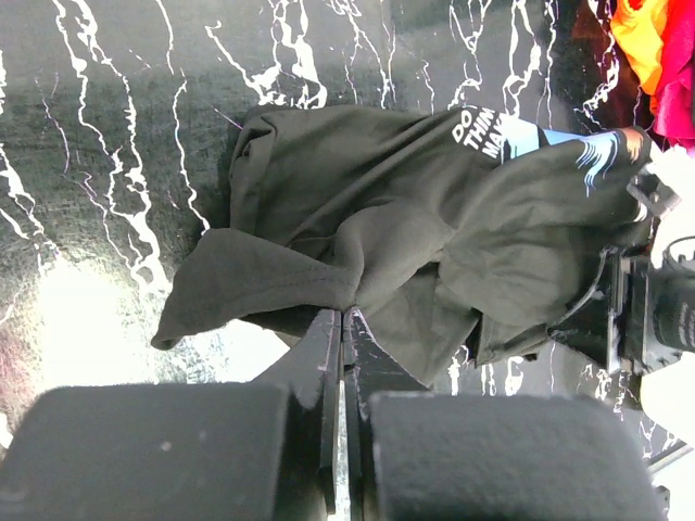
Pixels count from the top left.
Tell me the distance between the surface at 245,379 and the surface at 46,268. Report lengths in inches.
6.0
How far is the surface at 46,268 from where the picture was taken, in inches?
10.2
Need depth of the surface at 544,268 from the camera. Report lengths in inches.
13.4
